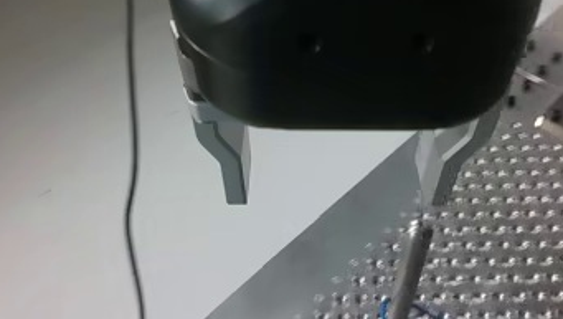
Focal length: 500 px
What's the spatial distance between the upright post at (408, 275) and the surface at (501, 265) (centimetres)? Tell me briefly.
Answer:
17.0 cm
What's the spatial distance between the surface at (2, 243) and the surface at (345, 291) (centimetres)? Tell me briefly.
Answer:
28.8 cm
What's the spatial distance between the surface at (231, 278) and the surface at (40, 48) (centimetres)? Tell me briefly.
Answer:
40.6 cm
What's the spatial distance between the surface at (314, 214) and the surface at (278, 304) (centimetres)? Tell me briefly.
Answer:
8.9 cm
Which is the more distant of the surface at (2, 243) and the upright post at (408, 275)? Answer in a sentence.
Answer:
That's the surface at (2, 243).
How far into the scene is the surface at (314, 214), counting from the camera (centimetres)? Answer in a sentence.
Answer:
It's roughly 42.4 cm from the lens.
